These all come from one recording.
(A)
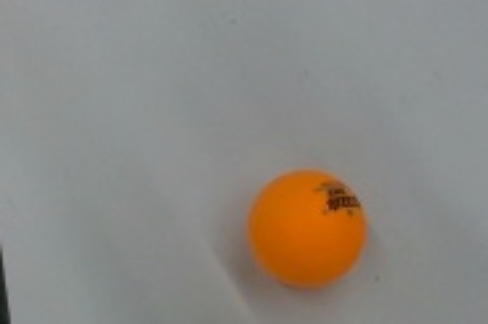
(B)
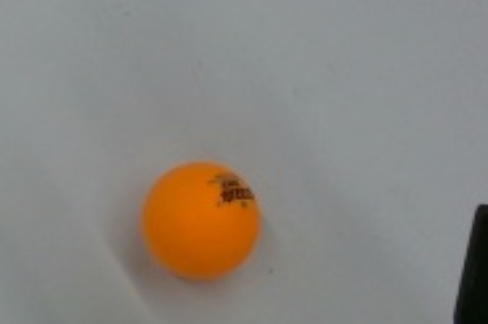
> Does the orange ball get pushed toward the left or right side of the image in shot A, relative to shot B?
right
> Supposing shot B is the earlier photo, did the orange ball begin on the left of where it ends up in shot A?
yes
